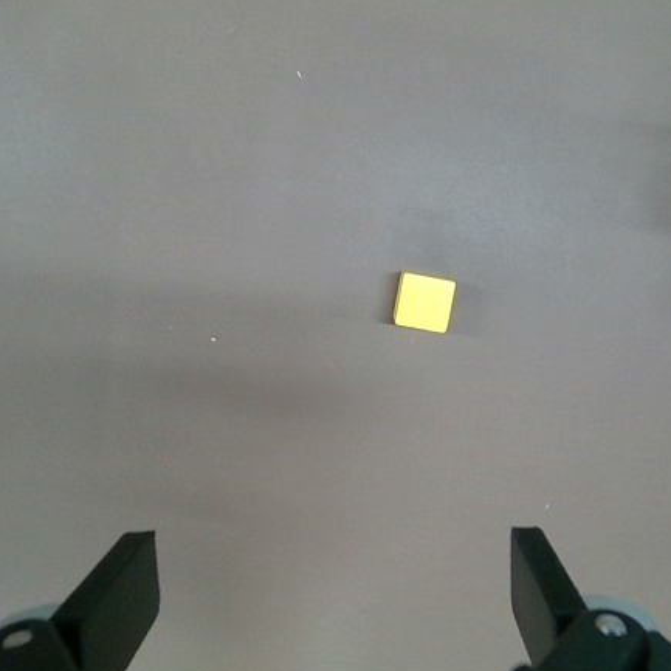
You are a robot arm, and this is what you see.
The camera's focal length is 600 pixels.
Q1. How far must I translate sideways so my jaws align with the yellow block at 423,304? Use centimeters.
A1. It's 6 cm to the right.

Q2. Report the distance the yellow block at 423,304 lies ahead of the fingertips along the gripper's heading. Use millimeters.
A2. Close to 403 mm.

